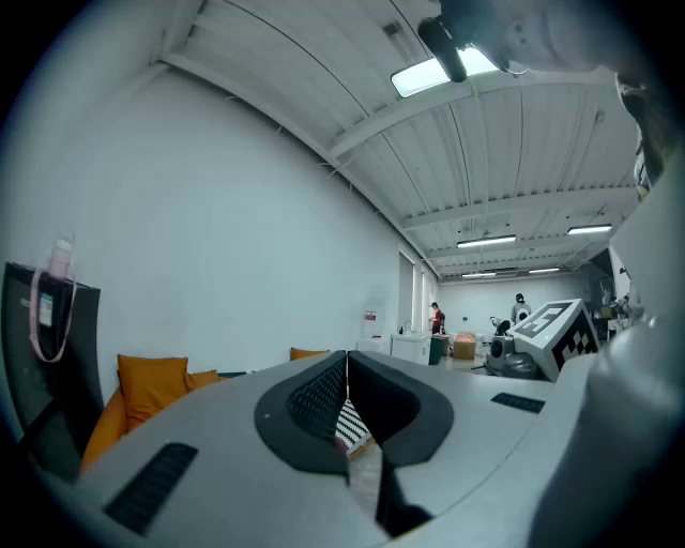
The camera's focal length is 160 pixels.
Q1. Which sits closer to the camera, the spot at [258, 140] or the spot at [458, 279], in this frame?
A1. the spot at [258, 140]

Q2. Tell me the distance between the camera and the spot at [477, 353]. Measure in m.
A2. approx. 3.69 m

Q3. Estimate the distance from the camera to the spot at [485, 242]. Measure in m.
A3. approx. 2.41 m

